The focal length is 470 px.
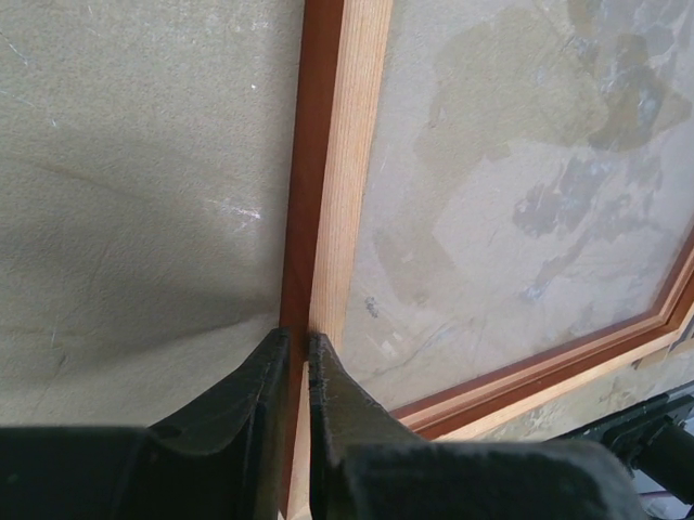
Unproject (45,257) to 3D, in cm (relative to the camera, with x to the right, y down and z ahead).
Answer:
(-7.5, -0.1, 11.1)

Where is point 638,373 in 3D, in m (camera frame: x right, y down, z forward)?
(0.253, 0.099, 0.414)

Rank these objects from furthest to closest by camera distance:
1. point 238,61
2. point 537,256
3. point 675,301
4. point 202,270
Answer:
1. point 675,301
2. point 537,256
3. point 202,270
4. point 238,61

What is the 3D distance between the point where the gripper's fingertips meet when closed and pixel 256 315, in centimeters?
1.9

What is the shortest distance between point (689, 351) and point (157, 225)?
53.1 cm

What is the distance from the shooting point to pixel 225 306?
147 mm

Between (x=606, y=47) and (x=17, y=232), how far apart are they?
0.218 m

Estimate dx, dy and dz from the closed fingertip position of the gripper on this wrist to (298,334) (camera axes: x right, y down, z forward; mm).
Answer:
(-1, -1, 5)

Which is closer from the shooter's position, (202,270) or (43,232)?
(43,232)

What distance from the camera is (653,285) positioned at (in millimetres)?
338

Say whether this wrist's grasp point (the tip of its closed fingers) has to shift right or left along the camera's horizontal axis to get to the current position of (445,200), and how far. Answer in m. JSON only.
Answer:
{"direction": "right", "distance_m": 0.053}

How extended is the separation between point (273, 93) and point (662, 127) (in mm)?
219

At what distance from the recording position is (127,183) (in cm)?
11.5

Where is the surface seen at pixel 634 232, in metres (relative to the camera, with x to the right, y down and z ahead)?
(0.170, -0.016, 0.283)

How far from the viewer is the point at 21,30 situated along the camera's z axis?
9.1 cm

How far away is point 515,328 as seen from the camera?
258mm

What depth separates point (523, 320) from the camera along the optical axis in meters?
0.257

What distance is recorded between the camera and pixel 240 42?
0.377 ft

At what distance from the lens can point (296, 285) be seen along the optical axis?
14.8 centimetres

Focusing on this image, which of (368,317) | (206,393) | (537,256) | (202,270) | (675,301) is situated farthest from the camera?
(675,301)

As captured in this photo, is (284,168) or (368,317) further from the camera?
(368,317)

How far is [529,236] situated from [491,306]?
3.8 centimetres

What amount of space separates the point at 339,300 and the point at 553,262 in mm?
147

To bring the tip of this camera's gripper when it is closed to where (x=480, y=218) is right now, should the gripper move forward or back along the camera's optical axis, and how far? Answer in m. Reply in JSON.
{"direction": "forward", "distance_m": 0.051}

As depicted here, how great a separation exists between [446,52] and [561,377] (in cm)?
22.2

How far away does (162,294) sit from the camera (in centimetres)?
13.3

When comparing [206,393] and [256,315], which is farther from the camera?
[256,315]
